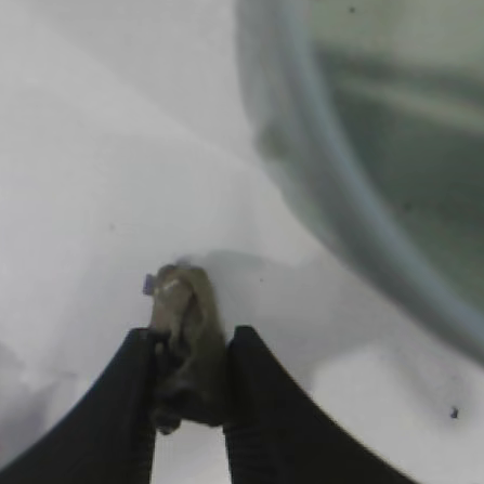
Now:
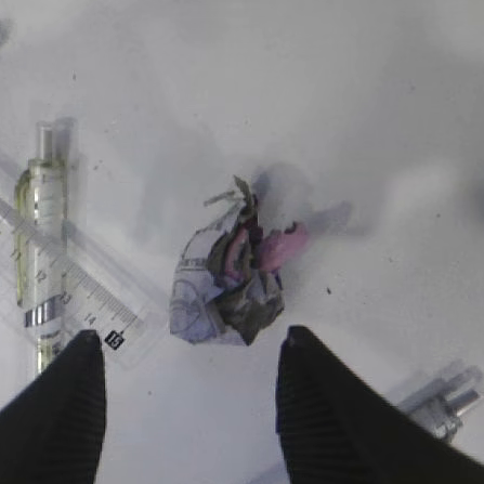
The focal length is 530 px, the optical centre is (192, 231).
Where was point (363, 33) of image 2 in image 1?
[35, 172]
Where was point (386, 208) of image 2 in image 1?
hidden
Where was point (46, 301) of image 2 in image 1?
out of view
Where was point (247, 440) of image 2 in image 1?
out of view
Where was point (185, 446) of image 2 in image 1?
out of view
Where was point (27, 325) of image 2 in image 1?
out of view
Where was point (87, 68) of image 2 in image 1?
out of view
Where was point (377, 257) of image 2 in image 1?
hidden
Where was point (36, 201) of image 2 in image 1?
out of view
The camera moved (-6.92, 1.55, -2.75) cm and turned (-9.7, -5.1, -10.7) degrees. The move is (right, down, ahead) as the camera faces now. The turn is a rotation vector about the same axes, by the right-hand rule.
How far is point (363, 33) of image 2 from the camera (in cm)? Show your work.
Same point in image 1: (35, 172)
Lens distortion: small
Corrected for the turn = (35, 172) rotated by (9.7, 5.1, 10.7) degrees = (102, 57)
Parallax in x = 102 − 363 = -261 px
Pixels from centre = 102 − 192 = -90 px
Depth = (focal length × move right − pixels from centre × move ahead) ÷ parallax = (530 × (-6.92) − (-90) × (-2.75)) ÷ (-261) = (-3667.6 − 247.5) ÷ (-261) = -3915.1 ÷ (-261) = 15.0 cm
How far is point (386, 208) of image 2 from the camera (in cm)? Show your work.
Same point in image 1: hidden, so can't triangulate
Depth by eye ≈ 16.1 cm
